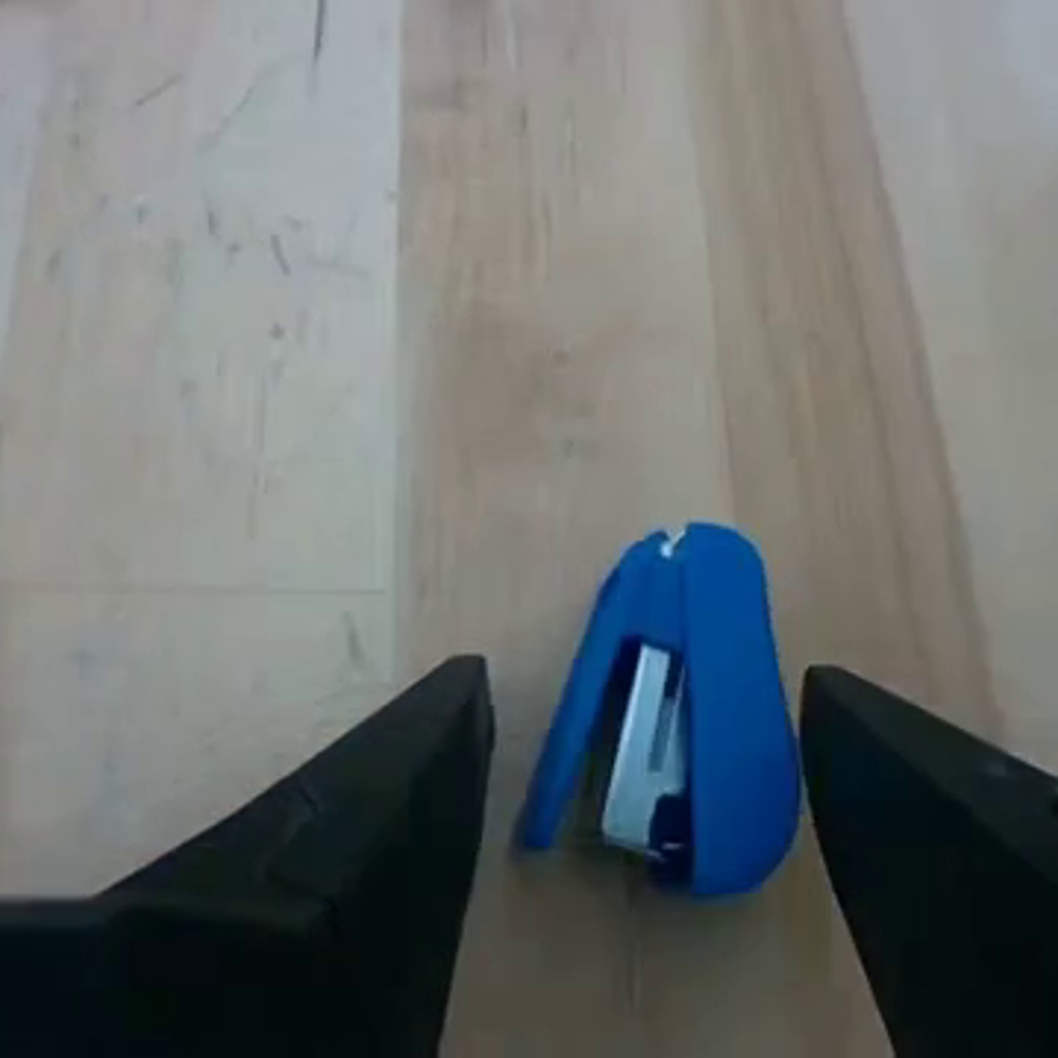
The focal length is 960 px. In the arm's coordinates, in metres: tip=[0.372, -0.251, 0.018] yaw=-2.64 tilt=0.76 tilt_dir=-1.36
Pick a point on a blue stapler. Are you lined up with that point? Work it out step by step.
Blue stapler: at (668, 706)
Spot straight below the gripper: (646, 705)
Offset right in the image ≈ 0.002 m
Offset up in the image ≈ -0.001 m
Image right, in the arm's axes = (cos(yaw), sin(yaw)) = (cos(-2.64), sin(-2.64)) = (-0.877, -0.481)
Image up, in the arm's axes = (-sin(yaw), cos(yaw)) = (0.481, -0.877)
Move = offset right × image right + offset up × image up = 0.002 × (-0.877, -0.481) + (-0.001) × (0.481, -0.877) = (-0.002, 0.000) m
New position = tip + move = (0.372, -0.251) + (-0.002, 0.000) = (0.370, -0.251) m
Distance to move = √((-0.002)² + 0.000²) = 0.002 m
Lined up (within 0.02 m)? 0.002 < 0.02, so yes
